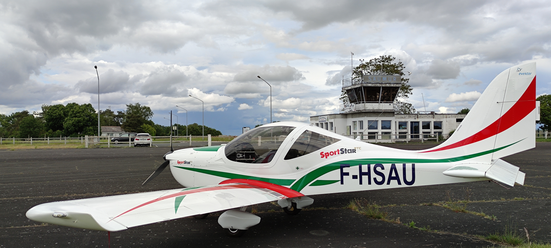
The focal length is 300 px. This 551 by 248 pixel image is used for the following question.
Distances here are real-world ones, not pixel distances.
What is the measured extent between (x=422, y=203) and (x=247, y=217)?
14.5ft

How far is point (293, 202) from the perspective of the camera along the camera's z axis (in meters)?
5.96

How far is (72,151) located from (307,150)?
27.0 m

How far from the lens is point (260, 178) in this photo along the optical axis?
5.53 metres

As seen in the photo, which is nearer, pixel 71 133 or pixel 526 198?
pixel 526 198

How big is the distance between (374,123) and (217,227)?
128ft

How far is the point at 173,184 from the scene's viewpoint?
32.1ft

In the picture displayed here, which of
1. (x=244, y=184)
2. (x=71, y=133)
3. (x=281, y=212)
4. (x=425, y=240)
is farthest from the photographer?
(x=71, y=133)

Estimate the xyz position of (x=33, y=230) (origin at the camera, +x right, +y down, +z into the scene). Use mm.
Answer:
(-4109, 1801, 5156)

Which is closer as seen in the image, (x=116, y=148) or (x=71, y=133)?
(x=116, y=148)

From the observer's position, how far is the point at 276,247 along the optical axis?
4316 mm

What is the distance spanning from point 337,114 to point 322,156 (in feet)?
132

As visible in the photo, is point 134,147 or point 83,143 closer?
point 134,147

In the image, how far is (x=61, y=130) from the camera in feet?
249

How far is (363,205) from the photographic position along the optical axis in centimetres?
673

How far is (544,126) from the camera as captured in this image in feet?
208

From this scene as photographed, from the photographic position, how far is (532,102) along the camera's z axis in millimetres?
4645

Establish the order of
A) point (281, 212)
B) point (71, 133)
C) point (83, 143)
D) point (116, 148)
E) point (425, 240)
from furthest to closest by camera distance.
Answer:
point (71, 133) → point (83, 143) → point (116, 148) → point (281, 212) → point (425, 240)

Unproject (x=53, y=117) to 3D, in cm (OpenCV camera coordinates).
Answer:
(-5387, -148, 7375)

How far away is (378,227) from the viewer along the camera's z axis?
5.17 meters

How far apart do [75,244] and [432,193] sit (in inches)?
314

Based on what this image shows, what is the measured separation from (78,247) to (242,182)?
263cm

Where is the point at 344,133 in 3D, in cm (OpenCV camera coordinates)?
(982, 130, 4356)
